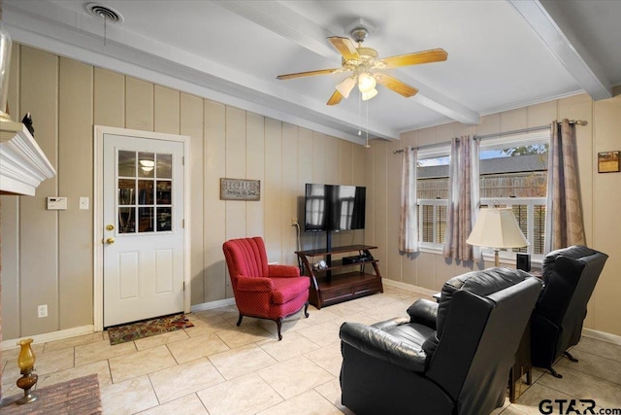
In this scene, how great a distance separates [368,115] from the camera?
4.37 m

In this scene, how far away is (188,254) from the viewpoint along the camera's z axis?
12.0ft

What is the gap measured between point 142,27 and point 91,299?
2.61 meters

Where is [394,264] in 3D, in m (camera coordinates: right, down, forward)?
(1.40, 0.96, 5.09)

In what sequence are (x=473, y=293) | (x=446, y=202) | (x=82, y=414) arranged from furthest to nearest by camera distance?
(x=446, y=202), (x=82, y=414), (x=473, y=293)

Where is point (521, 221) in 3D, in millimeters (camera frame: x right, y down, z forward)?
(2623, 169, 3777)

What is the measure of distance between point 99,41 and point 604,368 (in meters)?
5.10

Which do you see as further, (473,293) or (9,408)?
(9,408)

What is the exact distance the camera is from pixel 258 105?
161 inches

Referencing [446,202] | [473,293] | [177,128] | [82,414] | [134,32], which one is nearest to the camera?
[473,293]

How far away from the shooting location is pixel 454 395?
4.64ft

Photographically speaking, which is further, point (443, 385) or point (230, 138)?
point (230, 138)

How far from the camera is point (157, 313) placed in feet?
11.3

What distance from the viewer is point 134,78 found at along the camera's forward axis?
3.27m

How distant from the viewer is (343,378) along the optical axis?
77.1 inches

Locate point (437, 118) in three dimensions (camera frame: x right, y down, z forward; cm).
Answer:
(182, -128, 436)

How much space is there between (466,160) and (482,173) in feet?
0.92

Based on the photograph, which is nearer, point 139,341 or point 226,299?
point 139,341

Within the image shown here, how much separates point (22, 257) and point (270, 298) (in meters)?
2.28

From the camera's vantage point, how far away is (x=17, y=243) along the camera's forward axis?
274 centimetres

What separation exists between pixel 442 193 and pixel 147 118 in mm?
4071

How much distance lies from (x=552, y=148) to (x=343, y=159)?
2.84m

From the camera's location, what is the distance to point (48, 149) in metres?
2.86
